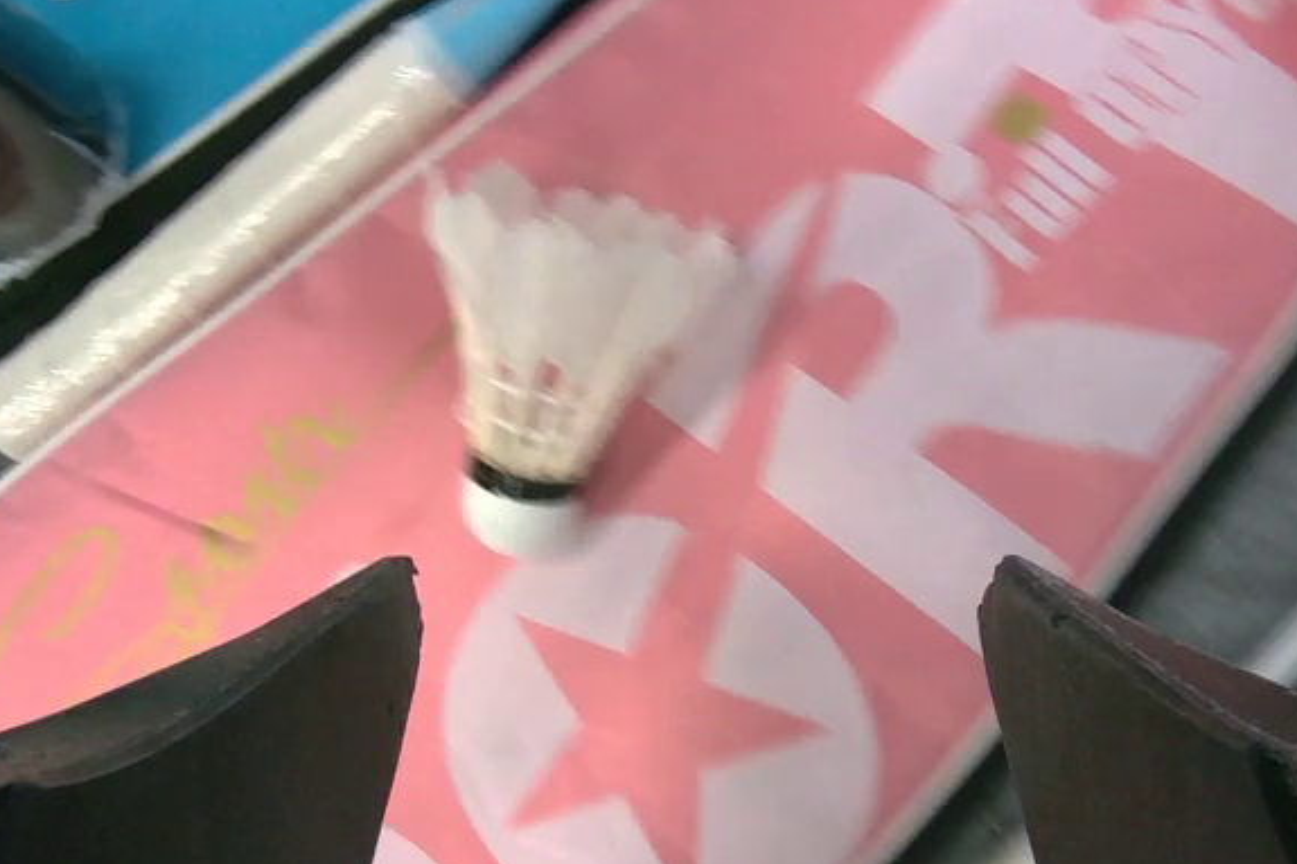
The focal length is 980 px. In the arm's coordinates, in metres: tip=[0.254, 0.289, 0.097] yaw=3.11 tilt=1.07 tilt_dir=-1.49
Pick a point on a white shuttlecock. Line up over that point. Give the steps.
White shuttlecock: pixel (578, 271)
Where the gripper would land: (765, 595)
Offset right in the image ≈ -0.029 m
Offset up in the image ≈ 0.059 m
Image right, in the arm's axes = (cos(yaw), sin(yaw)) = (cos(3.11), sin(3.11)) = (-1.000, 0.032)
Image up, in the arm's axes = (-sin(yaw), cos(yaw)) = (-0.032, -1.000)
Move = offset right · image right + offset up · image up = -0.029 · (-1.000, 0.032) + 0.059 · (-0.032, -1.000) = (0.027, -0.060) m
New position = tip + move = (0.254, 0.289) + (0.027, -0.060) = (0.281, 0.229) m
Distance to move = √(0.027² + (-0.060)²) = 0.066 m
Lined up already (within 0.02 m)? 0.066 ≥ 0.02, so no
